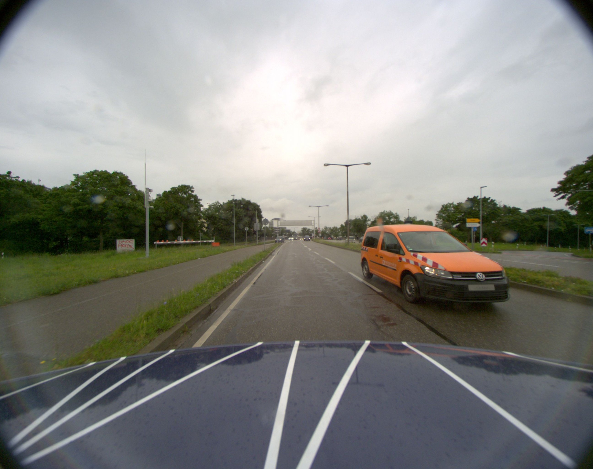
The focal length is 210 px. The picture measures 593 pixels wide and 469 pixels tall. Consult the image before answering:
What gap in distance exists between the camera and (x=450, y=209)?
59.1m

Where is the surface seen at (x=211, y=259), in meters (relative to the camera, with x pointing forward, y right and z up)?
(13.85, -5.76, -1.52)

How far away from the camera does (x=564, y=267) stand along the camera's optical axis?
1044 centimetres

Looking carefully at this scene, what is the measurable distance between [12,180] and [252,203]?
1618 inches

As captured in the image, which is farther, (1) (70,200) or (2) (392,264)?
(1) (70,200)

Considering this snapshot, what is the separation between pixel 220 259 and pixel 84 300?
902 centimetres

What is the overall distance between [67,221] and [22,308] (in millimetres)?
40795

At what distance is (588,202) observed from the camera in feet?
79.5

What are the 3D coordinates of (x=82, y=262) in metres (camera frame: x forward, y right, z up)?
(15.19, -15.72, -1.85)

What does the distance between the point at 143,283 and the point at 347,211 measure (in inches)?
865

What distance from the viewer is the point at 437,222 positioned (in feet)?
203

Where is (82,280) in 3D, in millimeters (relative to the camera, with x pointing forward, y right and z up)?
(6972, -7194, -1474)

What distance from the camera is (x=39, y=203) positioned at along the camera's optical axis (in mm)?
30457

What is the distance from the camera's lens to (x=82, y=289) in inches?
237

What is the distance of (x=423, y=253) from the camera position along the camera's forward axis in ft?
20.5

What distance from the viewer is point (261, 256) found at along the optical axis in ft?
47.7

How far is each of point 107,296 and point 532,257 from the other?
2724cm

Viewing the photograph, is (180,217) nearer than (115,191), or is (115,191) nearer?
(115,191)

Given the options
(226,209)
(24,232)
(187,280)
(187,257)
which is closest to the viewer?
(187,280)

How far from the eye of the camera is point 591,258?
19.0m

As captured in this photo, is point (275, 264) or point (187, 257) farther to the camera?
point (187, 257)

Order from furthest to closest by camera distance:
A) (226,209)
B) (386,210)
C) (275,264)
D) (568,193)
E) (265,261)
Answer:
(386,210)
(226,209)
(568,193)
(265,261)
(275,264)

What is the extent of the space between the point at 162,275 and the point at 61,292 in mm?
3117
